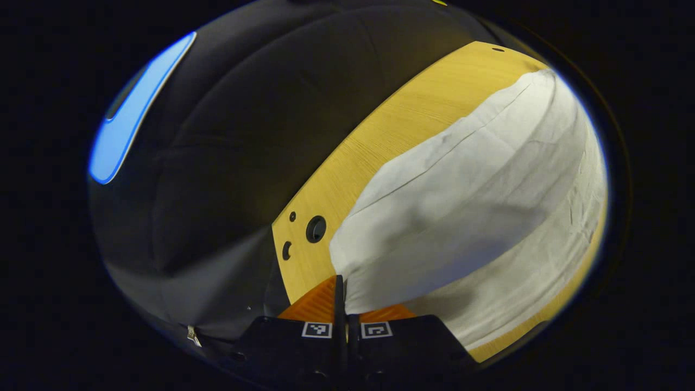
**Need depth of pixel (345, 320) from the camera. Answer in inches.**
2.8 inches

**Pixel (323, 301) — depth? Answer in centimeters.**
8.9 centimeters

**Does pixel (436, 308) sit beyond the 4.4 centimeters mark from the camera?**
yep

